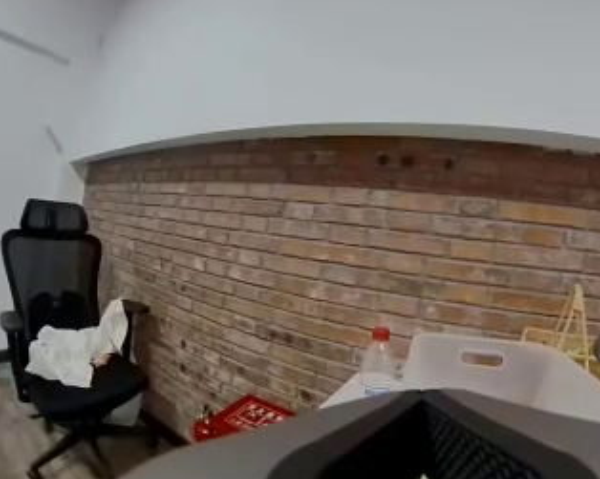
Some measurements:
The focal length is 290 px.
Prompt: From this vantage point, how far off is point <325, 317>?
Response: 82.8 centimetres

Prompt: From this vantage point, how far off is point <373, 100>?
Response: 64.7 centimetres

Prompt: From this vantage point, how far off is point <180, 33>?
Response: 118.5 centimetres

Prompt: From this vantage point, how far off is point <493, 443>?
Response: 5.2 centimetres

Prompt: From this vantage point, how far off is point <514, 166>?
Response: 56.0 centimetres

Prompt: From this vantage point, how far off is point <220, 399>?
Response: 107.3 centimetres

